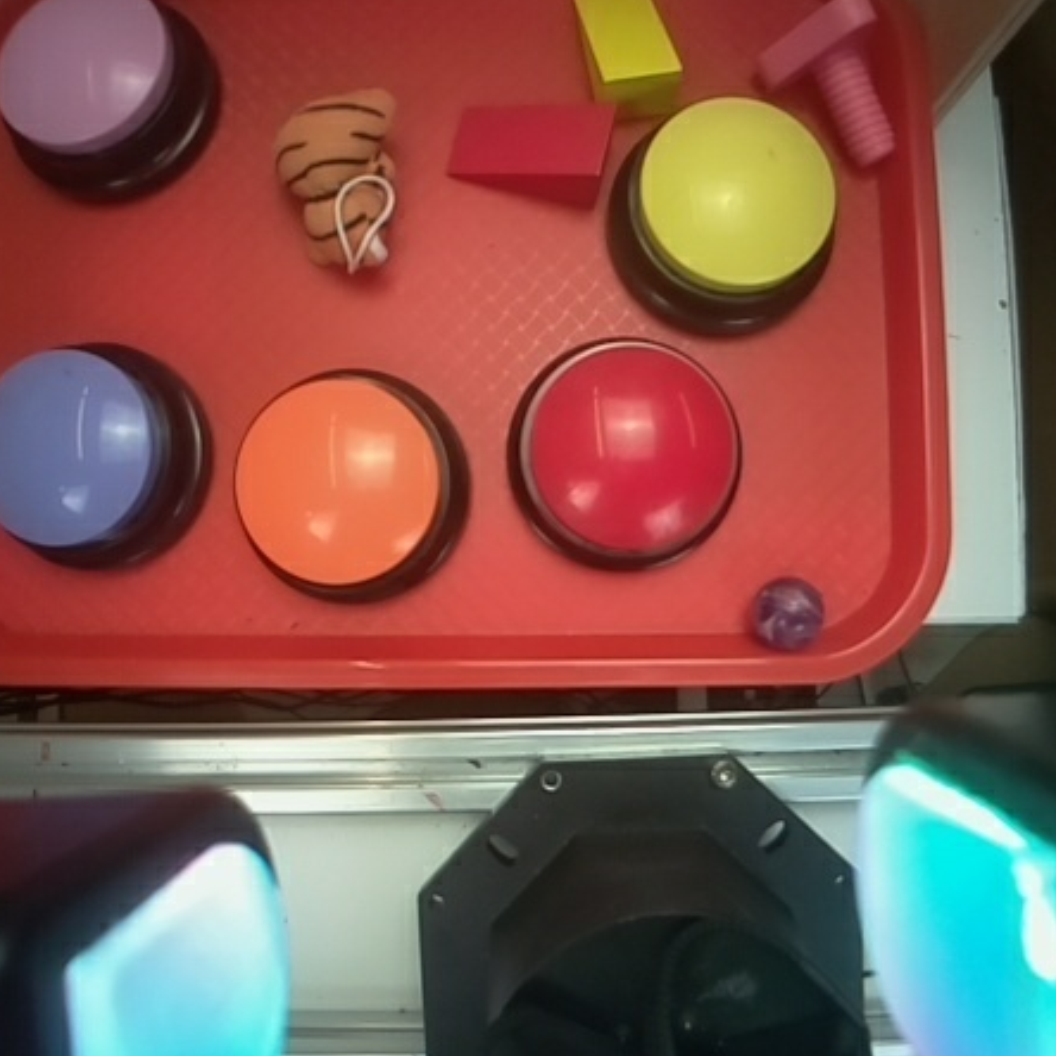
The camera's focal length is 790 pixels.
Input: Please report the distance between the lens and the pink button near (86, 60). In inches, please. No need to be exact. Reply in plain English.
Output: Estimated at 10 inches.
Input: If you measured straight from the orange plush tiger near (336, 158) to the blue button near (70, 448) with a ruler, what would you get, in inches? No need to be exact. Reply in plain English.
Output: Around 5 inches, point to point.
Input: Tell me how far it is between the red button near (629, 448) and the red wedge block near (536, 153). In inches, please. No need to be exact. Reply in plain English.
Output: Looks like 5 inches.
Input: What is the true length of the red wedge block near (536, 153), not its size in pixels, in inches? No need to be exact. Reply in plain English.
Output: I'd say 2 inches.
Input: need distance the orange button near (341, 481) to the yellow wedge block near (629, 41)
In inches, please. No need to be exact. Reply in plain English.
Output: It comes to 8 inches.
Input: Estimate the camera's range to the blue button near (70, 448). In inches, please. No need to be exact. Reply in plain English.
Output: That's 10 inches.
